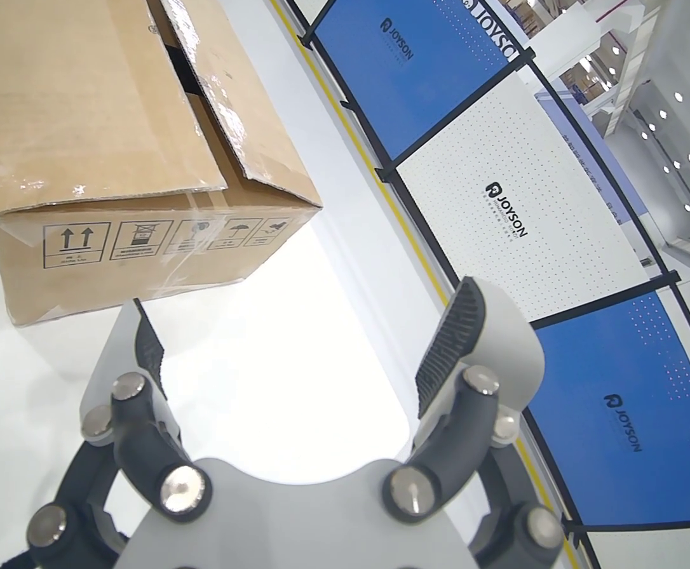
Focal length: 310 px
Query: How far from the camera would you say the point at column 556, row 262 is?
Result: 201.0 centimeters.
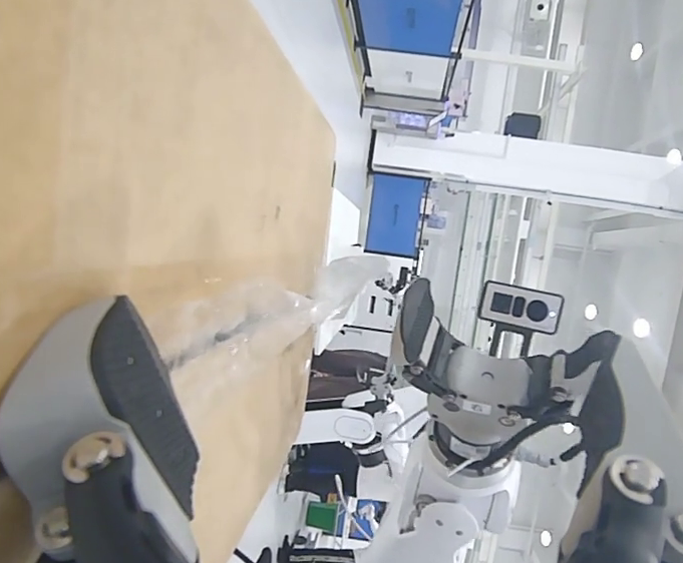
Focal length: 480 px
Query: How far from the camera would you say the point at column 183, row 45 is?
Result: 13.0 centimeters.
